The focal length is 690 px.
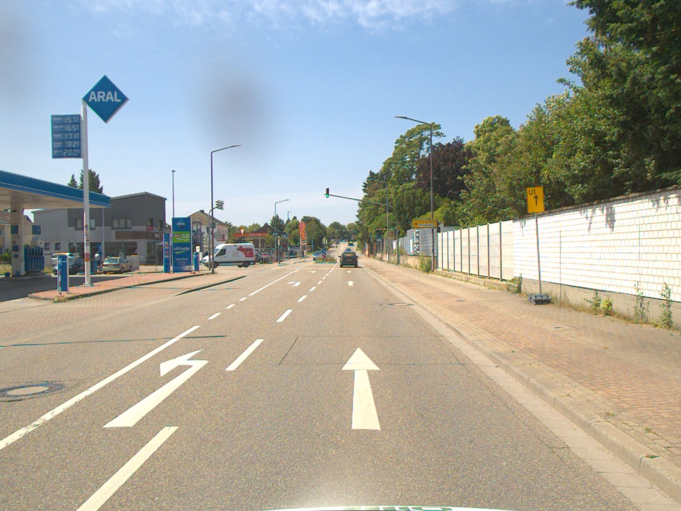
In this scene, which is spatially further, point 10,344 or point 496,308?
point 496,308

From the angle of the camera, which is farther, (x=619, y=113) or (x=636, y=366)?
(x=619, y=113)

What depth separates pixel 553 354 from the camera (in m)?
9.36

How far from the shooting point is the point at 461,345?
11010 mm

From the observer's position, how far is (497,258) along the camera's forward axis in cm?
2519

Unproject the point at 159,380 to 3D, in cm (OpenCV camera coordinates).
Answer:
(-219, 144, 841)

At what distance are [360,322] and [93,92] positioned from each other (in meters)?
21.9

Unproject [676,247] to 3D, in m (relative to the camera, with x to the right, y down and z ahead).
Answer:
(5.55, -0.13, 11.20)

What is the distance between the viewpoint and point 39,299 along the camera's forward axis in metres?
25.6

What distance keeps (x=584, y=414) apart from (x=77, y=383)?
19.2ft

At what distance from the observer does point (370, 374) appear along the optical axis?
848 centimetres

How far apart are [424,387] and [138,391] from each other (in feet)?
10.4

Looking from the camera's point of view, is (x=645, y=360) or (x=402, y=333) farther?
(x=402, y=333)

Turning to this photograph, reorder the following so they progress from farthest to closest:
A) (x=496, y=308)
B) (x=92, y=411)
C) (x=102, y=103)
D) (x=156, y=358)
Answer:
(x=102, y=103), (x=496, y=308), (x=156, y=358), (x=92, y=411)

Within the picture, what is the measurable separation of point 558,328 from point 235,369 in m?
6.10

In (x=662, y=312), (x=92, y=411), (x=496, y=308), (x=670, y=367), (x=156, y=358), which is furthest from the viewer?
(x=496, y=308)

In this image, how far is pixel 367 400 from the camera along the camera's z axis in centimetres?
702

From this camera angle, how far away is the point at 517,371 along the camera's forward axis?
8.46m

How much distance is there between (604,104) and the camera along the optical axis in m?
12.0

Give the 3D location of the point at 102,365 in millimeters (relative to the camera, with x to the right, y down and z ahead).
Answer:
(-3311, 1456, 9670)

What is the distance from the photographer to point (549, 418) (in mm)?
6317

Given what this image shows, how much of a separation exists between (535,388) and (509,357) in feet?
5.20

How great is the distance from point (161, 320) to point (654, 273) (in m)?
10.8
